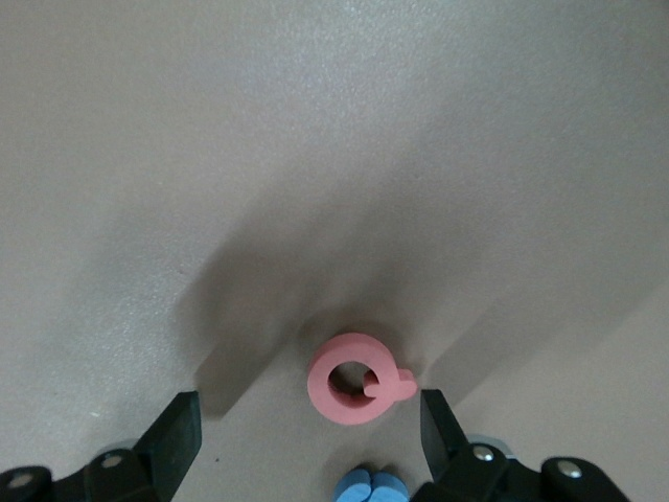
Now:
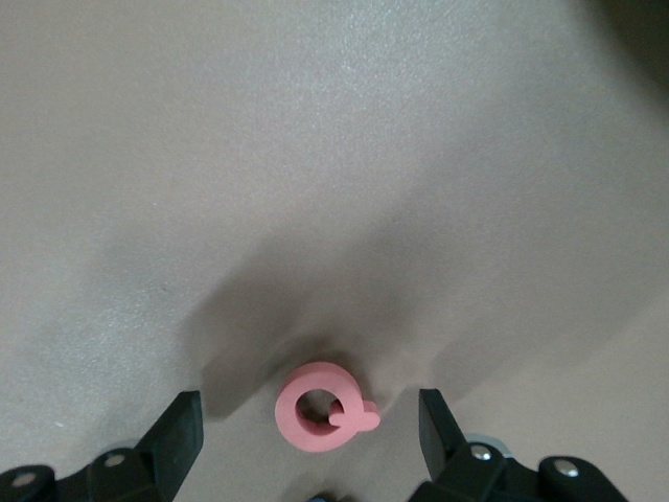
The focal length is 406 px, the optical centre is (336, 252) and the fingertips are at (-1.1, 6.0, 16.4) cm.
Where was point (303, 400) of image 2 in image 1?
[336, 373]
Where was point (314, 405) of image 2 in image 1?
[347, 377]
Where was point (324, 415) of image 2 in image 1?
[359, 387]
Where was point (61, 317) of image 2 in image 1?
[81, 309]
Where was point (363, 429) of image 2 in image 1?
[400, 398]
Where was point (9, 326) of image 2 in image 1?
[32, 323]
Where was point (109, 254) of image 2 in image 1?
[120, 241]
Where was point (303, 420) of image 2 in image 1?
[337, 394]
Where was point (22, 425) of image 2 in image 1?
[60, 417]
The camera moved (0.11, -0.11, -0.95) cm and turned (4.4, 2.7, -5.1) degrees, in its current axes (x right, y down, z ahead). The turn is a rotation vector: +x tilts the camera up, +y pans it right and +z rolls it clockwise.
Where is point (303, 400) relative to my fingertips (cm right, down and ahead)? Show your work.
Match in image 1: (336, 373)
Lens distortion: small
With the camera's turn undone = (336, 373) rotated by (-4.4, -2.7, 5.1) degrees = (304, 407)
Disparity in y = 407 - 400 = 7 px, too small to triangulate
Depth by eye ~ 15.7 cm
Right of the camera = (x - centre x) * depth / focal length = (303 - 336) * 15.7 / 406 = -1.3 cm
Down from the camera = (y - centre y) * depth / focal length = (400 - 252) * 15.7 / 406 = 5.7 cm
Offset = (right, down, depth) - fingertips = (-1.3, 5.7, 15.7) - (-1.1, 6.0, 16.4) = (-0.2, -0.3, -0.7) cm
Is that point where the fingertips would close? yes
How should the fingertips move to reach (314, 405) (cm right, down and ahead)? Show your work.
Match in image 1: (347, 377)
Lens distortion: small
With the camera's turn undone = (347, 377) rotated by (-4.4, -2.7, 5.1) degrees = (315, 412)
Disparity in y = 412 - 405 = 7 px, too small to triangulate
Depth by eye ~ 15.7 cm
Right of the camera = (x - centre x) * depth / focal length = (314 - 336) * 15.7 / 406 = -0.9 cm
Down from the camera = (y - centre y) * depth / focal length = (405 - 252) * 15.7 / 406 = 5.9 cm
Offset = (right, down, depth) - fingertips = (-0.9, 5.9, 15.7) - (-1.1, 6.0, 16.4) = (0.2, -0.1, -0.7) cm
Is that point where the fingertips would close? yes
